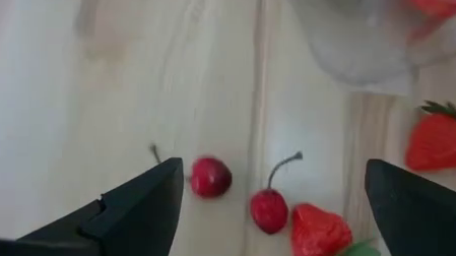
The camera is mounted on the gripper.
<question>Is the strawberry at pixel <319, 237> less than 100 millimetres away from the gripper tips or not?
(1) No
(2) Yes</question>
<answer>(2)</answer>
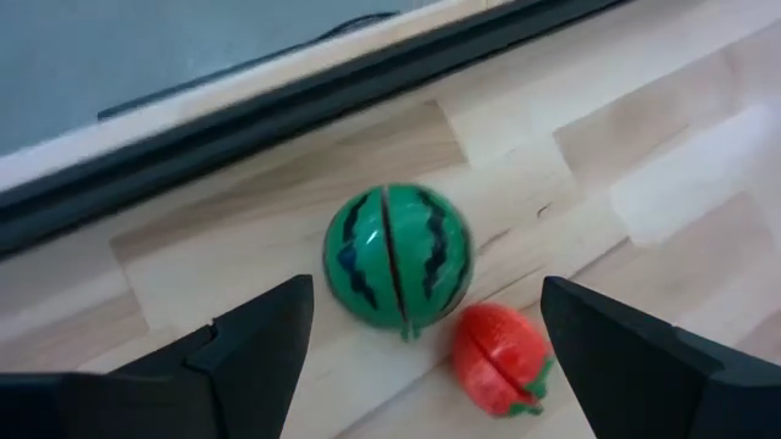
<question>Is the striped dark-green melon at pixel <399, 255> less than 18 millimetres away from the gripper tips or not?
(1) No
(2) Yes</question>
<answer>(1)</answer>
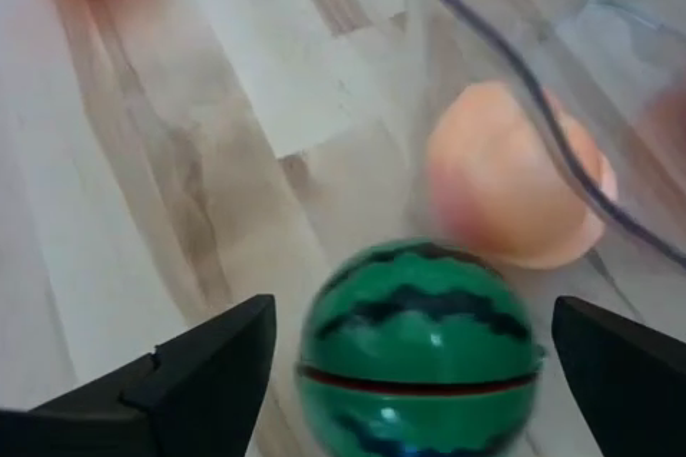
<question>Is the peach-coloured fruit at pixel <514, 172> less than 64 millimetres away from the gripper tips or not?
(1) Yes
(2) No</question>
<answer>(1)</answer>
